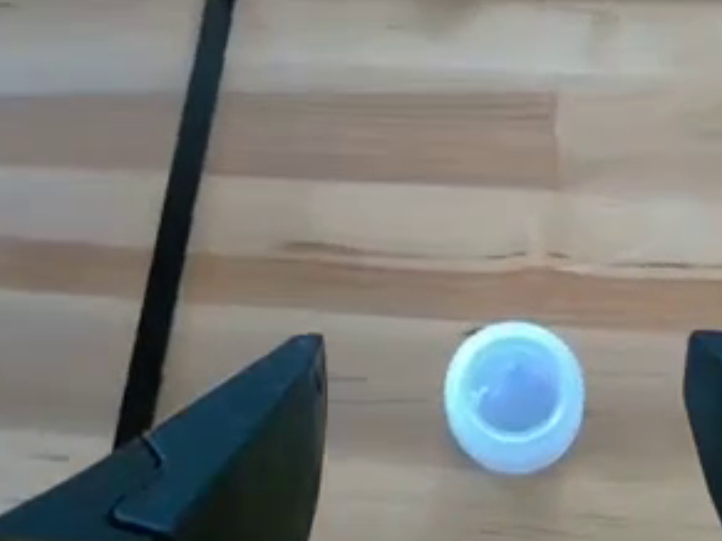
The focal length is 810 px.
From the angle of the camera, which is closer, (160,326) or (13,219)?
(160,326)

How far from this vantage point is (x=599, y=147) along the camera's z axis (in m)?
0.258

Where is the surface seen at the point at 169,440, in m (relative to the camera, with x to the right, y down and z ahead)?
(-0.017, 0.015, 0.076)

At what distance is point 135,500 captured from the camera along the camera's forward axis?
6.6cm

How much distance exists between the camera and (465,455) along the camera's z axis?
23.7 centimetres

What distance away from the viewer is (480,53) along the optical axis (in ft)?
0.902

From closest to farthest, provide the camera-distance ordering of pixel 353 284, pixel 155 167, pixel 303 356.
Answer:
pixel 303 356 < pixel 353 284 < pixel 155 167

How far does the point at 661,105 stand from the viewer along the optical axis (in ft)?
0.847

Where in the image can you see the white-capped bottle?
[517,395]

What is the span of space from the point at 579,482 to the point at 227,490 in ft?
0.589

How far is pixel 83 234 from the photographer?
27.9 centimetres

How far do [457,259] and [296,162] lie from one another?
0.212ft

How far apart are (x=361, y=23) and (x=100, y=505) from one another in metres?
0.247

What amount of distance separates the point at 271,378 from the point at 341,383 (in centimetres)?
15.9

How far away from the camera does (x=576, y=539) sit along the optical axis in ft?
0.737

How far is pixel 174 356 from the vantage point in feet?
0.856

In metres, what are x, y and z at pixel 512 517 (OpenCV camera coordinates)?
(0.043, 0.070, 0.229)
